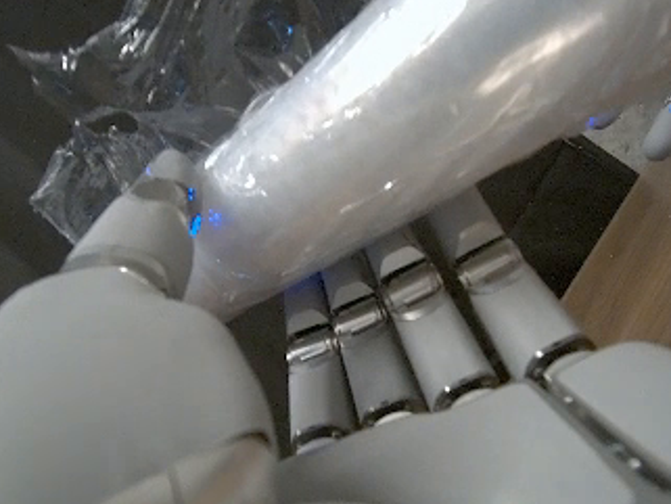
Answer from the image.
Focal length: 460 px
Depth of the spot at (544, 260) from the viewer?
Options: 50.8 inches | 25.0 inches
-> 25.0 inches
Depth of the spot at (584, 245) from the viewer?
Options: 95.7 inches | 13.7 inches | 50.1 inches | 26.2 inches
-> 26.2 inches
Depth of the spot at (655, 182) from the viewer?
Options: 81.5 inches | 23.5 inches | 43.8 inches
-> 23.5 inches
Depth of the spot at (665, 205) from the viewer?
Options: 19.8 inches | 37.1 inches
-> 19.8 inches
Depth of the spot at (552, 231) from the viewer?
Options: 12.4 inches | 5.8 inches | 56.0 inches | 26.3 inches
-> 26.3 inches
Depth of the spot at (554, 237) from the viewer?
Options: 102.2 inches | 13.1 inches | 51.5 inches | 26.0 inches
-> 26.0 inches
